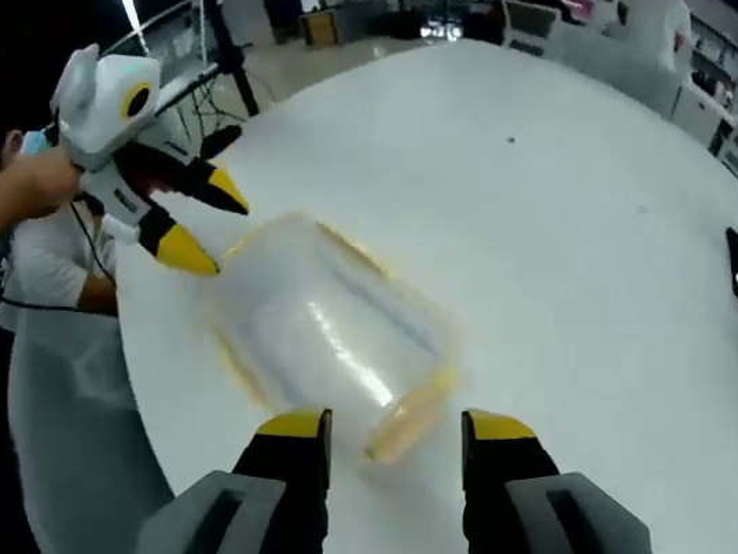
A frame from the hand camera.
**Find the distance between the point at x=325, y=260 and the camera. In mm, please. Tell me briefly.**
The z-distance from the camera to the point at x=325, y=260 is 280 mm.

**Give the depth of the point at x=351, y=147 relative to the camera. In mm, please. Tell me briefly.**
The camera is separated from the point at x=351, y=147 by 382 mm.

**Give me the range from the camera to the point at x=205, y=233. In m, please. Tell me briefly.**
Measured from the camera, the point at x=205, y=233 is 0.348 m away.

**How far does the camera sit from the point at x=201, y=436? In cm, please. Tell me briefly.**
The point at x=201, y=436 is at a depth of 20.6 cm.

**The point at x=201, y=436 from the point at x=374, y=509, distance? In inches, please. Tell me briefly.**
The distance of the point at x=201, y=436 from the point at x=374, y=509 is about 6.6 in.

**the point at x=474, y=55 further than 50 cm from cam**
Yes

